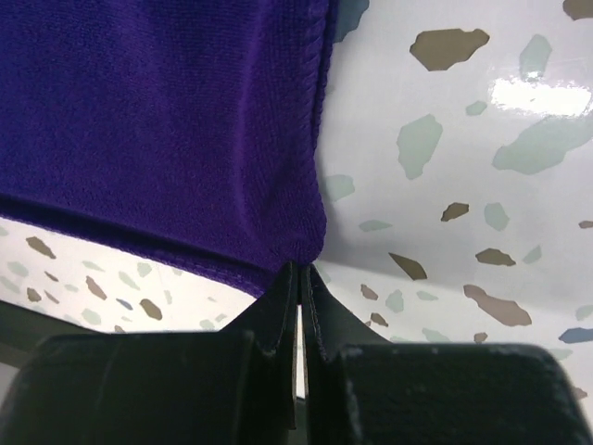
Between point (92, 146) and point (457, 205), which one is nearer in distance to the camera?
point (457, 205)

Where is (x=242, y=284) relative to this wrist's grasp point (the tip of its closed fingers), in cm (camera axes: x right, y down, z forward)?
(-2.7, 0.8, 2.0)

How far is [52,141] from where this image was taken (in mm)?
162

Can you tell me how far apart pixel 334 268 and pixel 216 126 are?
3.00 inches

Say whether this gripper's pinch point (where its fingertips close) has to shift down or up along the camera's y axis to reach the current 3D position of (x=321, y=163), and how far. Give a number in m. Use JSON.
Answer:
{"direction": "up", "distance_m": 0.041}

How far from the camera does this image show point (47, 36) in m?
0.132

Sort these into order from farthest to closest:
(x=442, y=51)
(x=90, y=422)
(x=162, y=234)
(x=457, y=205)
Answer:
(x=162, y=234)
(x=457, y=205)
(x=442, y=51)
(x=90, y=422)

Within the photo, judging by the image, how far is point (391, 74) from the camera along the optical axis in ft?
0.350

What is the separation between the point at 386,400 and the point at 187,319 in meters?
0.211

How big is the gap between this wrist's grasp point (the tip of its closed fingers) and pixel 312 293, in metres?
0.042

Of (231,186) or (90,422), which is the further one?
(231,186)

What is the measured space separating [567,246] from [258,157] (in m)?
0.111

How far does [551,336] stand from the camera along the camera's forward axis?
0.485 feet

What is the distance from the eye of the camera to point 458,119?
10.9 cm

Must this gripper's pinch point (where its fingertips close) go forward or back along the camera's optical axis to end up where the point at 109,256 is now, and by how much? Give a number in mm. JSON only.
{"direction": "forward", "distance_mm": 57}

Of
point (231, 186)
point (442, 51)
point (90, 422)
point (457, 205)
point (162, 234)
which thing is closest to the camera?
point (90, 422)

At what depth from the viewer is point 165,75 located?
0.415 feet

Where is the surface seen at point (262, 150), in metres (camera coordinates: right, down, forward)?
(-0.015, -0.028, 0.131)

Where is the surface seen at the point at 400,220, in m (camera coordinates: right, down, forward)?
(0.036, -0.003, 0.135)

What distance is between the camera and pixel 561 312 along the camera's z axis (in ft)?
0.457

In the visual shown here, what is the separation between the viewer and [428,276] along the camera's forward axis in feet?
0.485

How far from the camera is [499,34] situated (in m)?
0.093

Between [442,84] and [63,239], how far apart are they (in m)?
0.214

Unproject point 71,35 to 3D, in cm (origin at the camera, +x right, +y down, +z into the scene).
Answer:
(-8.4, -6.9, 13.0)

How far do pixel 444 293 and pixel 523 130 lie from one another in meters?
0.072

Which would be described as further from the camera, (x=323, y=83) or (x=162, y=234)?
(x=162, y=234)

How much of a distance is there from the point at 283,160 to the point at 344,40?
0.044 m
